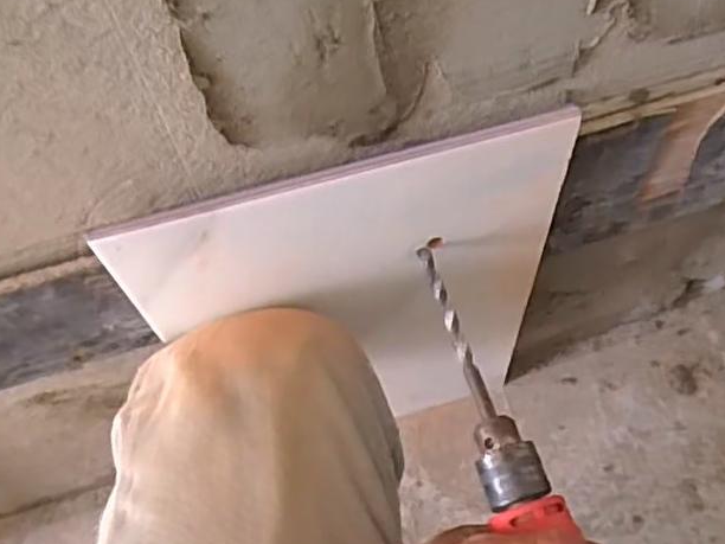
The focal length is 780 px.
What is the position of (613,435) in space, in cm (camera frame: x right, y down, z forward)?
(23.3, 15.2, 70.4)

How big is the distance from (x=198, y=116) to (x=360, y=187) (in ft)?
0.28

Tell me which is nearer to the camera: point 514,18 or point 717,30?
point 514,18

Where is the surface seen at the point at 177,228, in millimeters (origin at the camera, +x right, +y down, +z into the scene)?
(-87, -20, 376)

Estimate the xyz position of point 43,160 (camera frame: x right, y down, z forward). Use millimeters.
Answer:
(-140, -48, 354)

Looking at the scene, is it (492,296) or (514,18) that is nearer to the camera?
(514,18)

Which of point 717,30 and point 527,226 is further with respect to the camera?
point 527,226

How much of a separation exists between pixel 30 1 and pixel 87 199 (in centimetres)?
11.2

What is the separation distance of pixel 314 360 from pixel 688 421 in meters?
0.45

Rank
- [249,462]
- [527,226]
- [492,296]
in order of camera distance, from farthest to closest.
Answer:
[492,296] → [527,226] → [249,462]

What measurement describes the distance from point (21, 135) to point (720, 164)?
408 mm

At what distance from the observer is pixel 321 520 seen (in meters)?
0.38

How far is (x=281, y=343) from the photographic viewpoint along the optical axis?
1.395 ft

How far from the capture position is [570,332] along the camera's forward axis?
720 millimetres

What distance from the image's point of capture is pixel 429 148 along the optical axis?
389 millimetres

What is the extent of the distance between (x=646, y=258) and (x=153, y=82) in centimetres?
43.2

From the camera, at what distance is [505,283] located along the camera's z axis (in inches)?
20.82

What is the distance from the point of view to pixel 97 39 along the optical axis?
0.31 metres

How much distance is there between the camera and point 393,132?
16.12 inches

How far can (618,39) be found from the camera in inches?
15.60

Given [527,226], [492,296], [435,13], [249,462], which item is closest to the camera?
[435,13]

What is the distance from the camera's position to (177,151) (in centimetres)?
37.7

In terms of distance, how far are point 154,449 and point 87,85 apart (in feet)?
0.60
